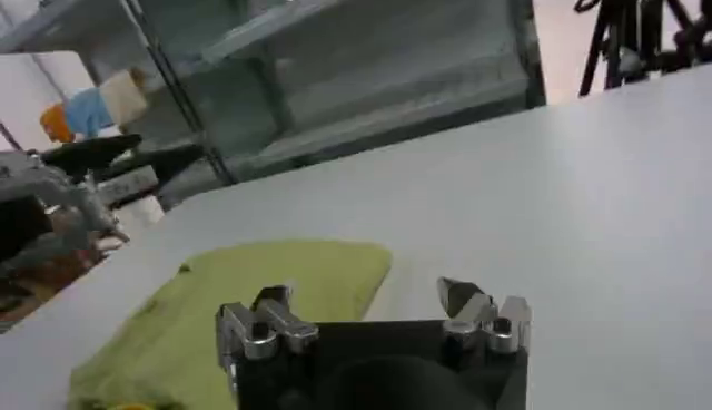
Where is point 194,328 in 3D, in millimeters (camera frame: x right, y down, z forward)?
(-154, 107, 340)

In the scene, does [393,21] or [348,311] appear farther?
[393,21]

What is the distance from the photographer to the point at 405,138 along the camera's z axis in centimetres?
140.5

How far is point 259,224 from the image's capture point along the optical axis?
0.535 metres

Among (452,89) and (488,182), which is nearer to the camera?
(488,182)

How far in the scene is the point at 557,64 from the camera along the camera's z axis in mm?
1190

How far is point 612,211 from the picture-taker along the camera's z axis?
283 millimetres

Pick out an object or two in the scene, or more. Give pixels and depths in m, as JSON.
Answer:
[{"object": "T-shirt", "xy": [323, 279], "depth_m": 0.339}]

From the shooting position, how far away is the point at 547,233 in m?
0.289

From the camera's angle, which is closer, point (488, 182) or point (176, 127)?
point (488, 182)

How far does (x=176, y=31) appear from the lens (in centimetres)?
109.6

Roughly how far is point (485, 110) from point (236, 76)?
35.02 inches

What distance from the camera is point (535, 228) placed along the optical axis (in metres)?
0.299

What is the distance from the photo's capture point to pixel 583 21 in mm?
1102

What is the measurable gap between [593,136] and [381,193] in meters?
0.247

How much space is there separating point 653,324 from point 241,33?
1.147 metres

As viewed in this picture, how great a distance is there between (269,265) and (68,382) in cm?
22.1

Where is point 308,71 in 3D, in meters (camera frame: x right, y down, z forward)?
(-0.200, -0.542, 1.425)
